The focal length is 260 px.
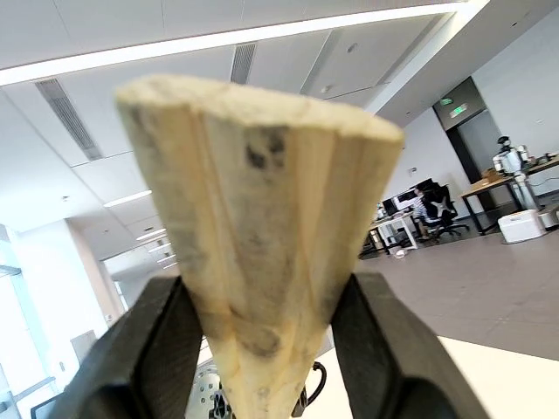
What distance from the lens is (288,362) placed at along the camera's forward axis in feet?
0.295

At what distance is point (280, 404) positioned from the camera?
106mm

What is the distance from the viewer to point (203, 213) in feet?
0.195

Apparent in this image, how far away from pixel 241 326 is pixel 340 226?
0.043 m

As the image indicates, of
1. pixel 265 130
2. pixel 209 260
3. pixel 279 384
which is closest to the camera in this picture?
pixel 265 130

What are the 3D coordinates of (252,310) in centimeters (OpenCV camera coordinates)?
(-0.6, 2.2, 7.4)

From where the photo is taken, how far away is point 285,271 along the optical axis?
66 mm

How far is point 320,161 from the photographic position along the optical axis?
0.050 metres

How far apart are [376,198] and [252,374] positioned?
0.072 m

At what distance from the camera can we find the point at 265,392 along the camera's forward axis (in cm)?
9.7

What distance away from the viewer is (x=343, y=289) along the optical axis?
0.249 feet

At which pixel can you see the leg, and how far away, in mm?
(263, 227), 58 mm

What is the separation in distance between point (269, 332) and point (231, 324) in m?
0.012

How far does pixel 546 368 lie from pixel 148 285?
61.1cm

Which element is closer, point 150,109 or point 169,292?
point 150,109

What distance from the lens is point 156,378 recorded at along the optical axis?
0.061m

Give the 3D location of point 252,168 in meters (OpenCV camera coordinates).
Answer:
(-0.004, -0.012, 0.051)

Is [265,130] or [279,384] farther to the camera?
[279,384]
